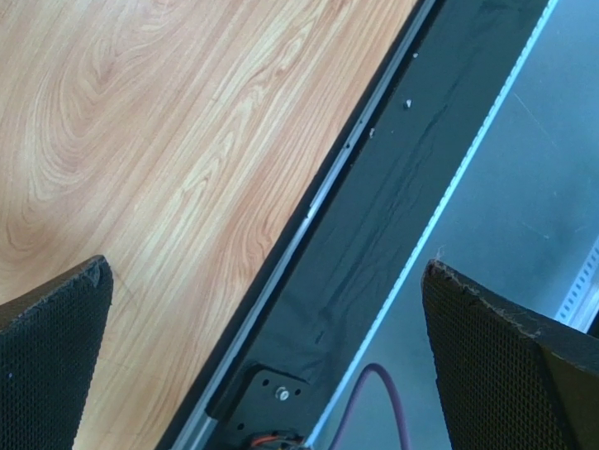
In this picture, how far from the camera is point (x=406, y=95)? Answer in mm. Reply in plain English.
439mm from the camera.
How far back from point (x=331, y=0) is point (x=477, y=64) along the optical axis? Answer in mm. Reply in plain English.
Point (x=477, y=64) sits 108mm further back.
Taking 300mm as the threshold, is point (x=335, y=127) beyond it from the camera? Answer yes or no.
Yes
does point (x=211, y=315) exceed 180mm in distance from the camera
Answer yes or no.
Yes
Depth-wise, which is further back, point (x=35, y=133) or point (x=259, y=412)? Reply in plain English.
Probably point (x=259, y=412).
